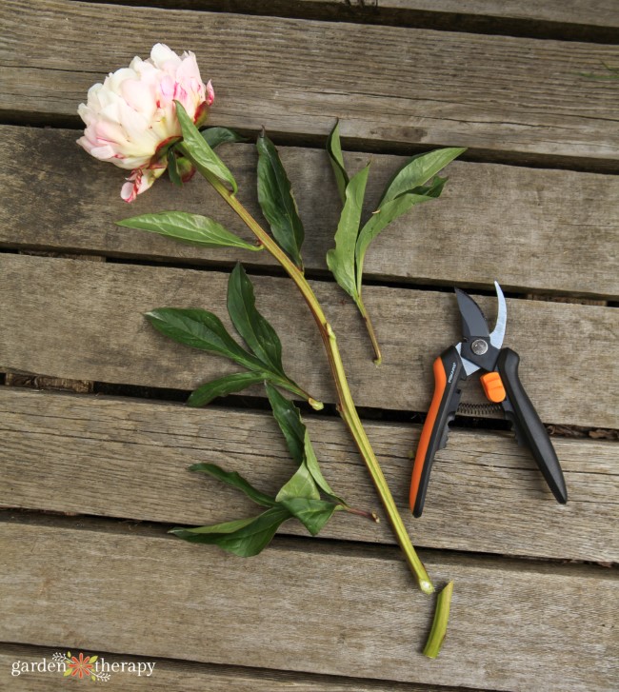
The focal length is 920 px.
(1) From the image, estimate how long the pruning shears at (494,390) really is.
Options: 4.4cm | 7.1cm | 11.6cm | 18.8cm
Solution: 18.8cm
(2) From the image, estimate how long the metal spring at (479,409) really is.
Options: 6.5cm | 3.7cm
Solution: 3.7cm
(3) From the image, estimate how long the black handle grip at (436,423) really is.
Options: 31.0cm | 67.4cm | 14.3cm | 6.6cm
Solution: 14.3cm
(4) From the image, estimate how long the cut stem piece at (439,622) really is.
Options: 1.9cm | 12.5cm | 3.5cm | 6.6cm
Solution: 6.6cm
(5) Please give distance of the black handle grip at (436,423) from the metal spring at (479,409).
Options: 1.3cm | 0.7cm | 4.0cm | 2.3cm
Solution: 4.0cm
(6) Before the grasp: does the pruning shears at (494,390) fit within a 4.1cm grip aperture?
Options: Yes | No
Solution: No
